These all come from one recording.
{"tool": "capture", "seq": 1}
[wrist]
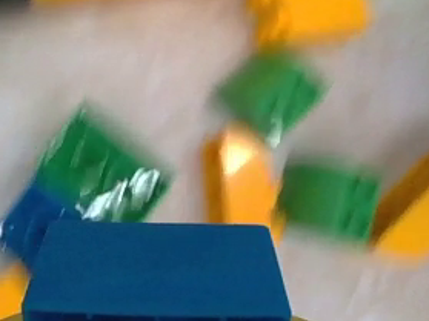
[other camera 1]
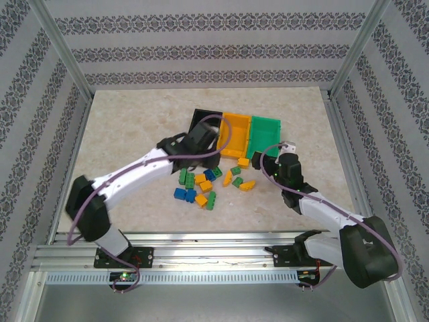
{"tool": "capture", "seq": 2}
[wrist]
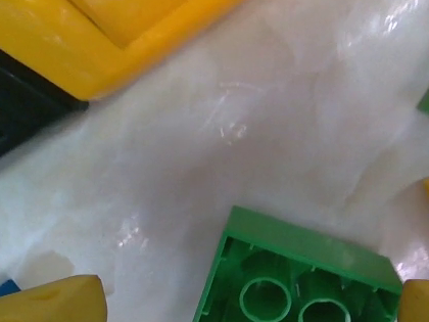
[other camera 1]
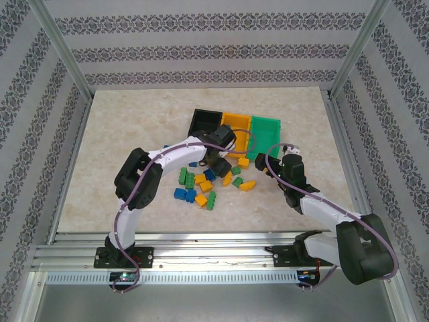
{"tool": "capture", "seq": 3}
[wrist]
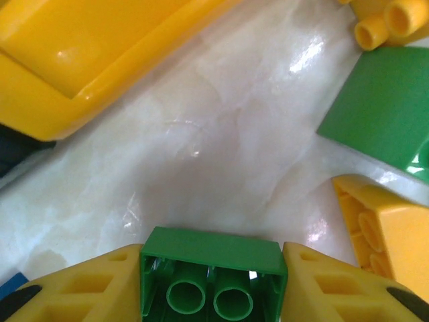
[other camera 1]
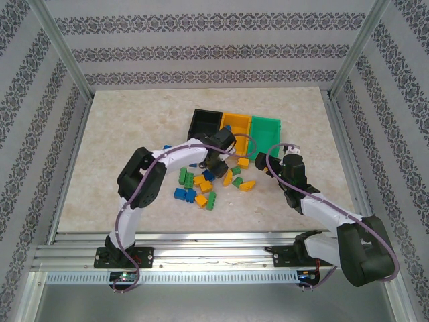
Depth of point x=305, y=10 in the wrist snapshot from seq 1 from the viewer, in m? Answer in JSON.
{"estimate_m": 0.250}
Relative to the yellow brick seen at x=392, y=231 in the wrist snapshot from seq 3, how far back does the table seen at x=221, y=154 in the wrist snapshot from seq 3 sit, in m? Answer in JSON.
{"estimate_m": 0.031}
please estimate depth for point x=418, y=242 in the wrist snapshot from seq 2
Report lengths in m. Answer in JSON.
{"estimate_m": 0.114}
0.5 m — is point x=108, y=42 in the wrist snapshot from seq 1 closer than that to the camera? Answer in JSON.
{"estimate": true}
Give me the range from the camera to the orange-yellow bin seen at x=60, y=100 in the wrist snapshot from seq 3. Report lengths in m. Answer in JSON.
{"estimate_m": 0.062}
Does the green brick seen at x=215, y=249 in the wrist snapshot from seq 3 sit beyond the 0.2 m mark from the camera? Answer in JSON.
{"estimate": false}
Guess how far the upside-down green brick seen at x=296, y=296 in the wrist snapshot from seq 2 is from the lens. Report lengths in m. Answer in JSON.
{"estimate_m": 0.109}
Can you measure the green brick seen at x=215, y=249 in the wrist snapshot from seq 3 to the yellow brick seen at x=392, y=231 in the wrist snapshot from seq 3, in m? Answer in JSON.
{"estimate_m": 0.052}
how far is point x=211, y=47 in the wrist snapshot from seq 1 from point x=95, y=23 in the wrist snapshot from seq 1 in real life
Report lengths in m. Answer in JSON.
{"estimate_m": 0.052}
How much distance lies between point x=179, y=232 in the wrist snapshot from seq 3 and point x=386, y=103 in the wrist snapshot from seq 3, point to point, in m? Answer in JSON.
{"estimate_m": 0.077}
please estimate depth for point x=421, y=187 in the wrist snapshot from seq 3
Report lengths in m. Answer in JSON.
{"estimate_m": 0.097}
